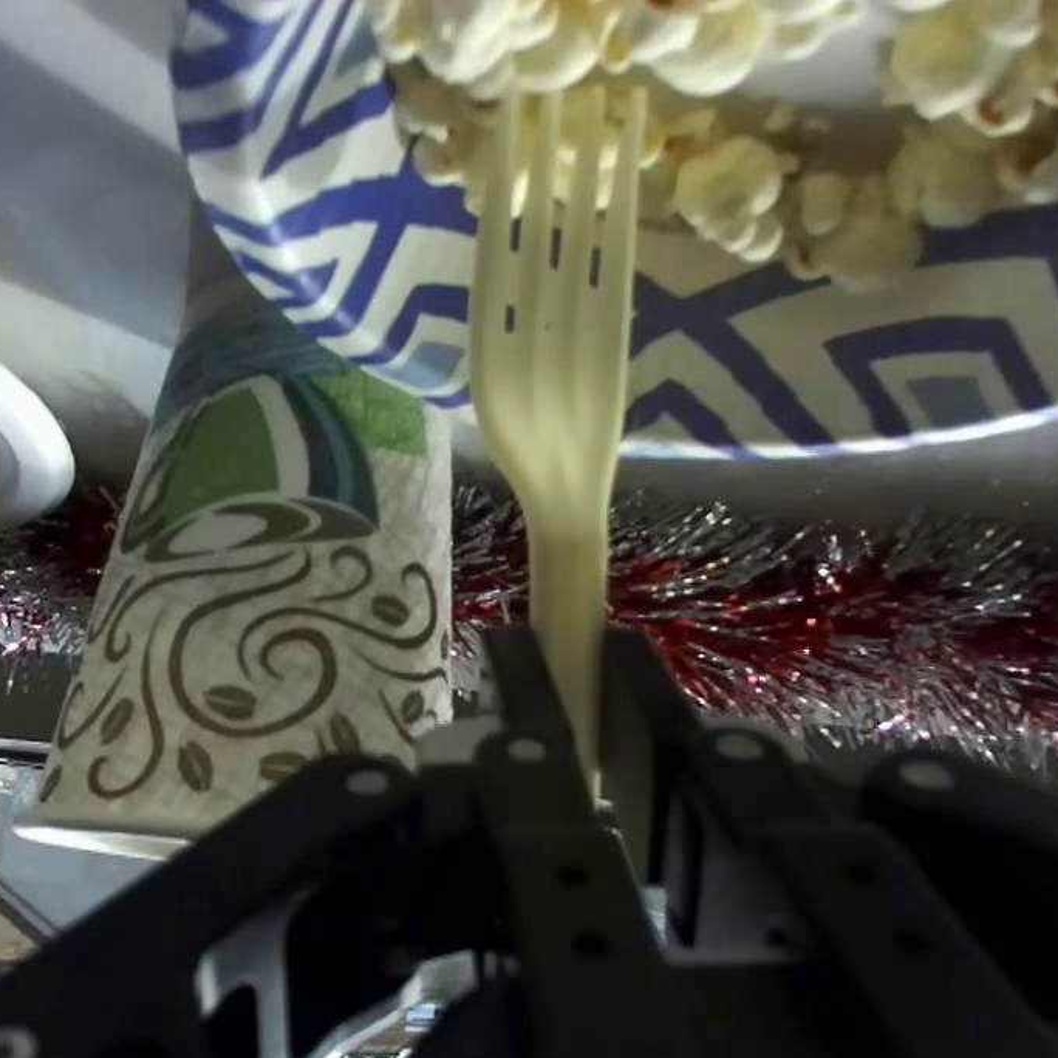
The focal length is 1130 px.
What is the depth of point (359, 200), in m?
0.170
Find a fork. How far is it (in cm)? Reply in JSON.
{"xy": [549, 303], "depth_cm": 16.2}
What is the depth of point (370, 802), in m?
0.116
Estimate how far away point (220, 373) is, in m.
0.221
